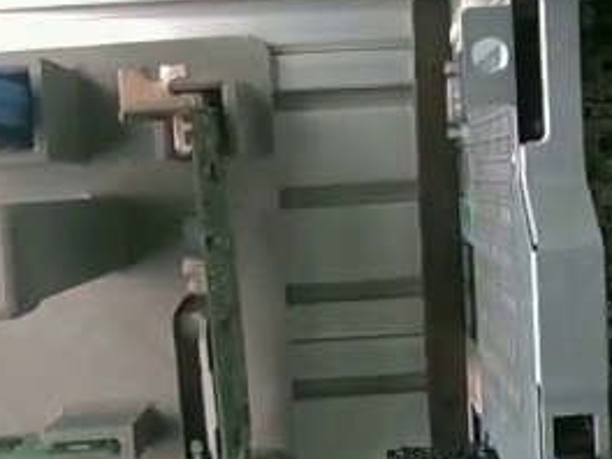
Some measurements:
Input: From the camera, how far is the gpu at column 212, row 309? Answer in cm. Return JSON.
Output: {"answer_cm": 30.2}
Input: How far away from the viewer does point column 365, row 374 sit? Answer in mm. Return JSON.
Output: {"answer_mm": 381}
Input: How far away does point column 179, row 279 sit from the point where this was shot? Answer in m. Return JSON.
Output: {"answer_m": 0.379}
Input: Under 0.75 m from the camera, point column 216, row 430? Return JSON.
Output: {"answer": true}
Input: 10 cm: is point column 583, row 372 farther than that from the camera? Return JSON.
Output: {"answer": true}
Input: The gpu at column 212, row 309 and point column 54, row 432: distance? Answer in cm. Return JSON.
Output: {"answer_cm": 10.3}
